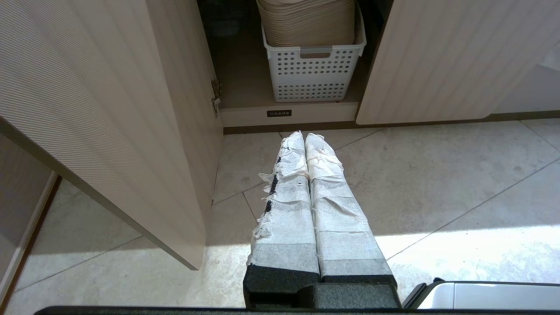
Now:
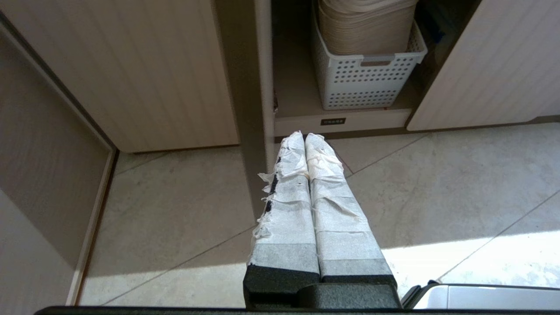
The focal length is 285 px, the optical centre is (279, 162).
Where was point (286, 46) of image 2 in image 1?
[249, 40]
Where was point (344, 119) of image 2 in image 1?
[289, 111]
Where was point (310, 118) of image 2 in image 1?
[255, 109]
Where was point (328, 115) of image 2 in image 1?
[274, 107]
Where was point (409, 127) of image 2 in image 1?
[358, 121]
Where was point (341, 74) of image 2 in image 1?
[283, 66]
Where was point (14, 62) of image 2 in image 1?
out of view
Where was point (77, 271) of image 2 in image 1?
[18, 248]
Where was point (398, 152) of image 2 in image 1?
[349, 146]
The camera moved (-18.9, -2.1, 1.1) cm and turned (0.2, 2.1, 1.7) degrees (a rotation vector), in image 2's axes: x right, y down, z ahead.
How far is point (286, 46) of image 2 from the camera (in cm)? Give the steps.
Match in image 1: (249, 40)
Lens distortion: small
Corrected for the turn = (249, 40) rotated by (-0.2, -2.1, -1.7) degrees = (235, 42)
Disparity in x = 235 - 286 = -51 px
Pixels from centre = 235 - 279 = -44 px
Depth = (focal length × move right - pixels from centre × move ahead) / disparity = (285 × (-18.9) - (-44) × 1.1) / (-51) = (-5386.5 - (-48.4)) / (-51) = -5338.1 / (-51) = 104.7 cm
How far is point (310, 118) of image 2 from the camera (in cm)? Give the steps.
Match in image 1: (255, 109)
Lens distortion: small
Corrected for the turn = (255, 109) rotated by (-0.2, -2.1, -1.7) degrees = (243, 111)
Disparity in x = 243 - 310 = -67 px
Pixels from centre = 243 - 279 = -36 px
Depth = (focal length × move right - pixels from centre × move ahead) / disparity = (285 × (-18.9) - (-36) × 1.1) / (-67) = (-5386.5 - (-39.6)) / (-67) = -5346.9 / (-67) = 79.8 cm
